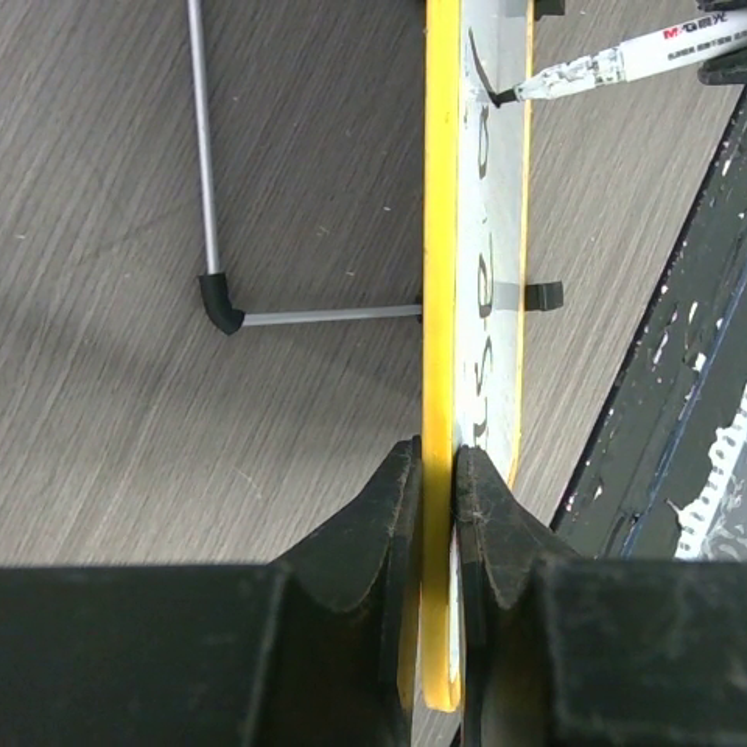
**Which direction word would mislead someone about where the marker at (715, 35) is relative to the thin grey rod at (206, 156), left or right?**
left

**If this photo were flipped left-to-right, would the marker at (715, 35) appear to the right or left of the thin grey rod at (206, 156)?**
left

